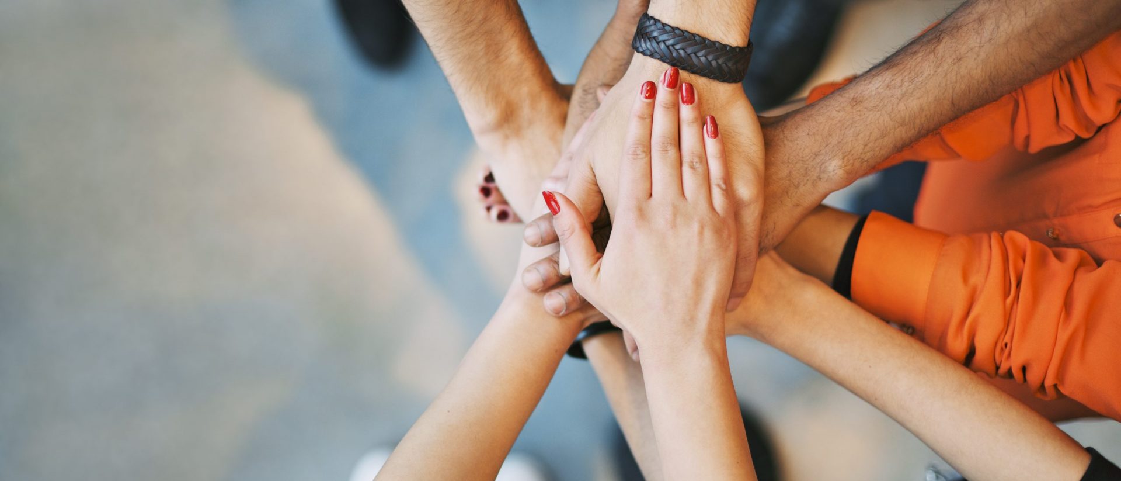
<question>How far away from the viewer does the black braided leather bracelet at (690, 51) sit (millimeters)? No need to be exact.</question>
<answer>456 millimetres</answer>
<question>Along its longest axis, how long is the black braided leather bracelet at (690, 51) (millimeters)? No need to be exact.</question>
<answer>68 millimetres</answer>
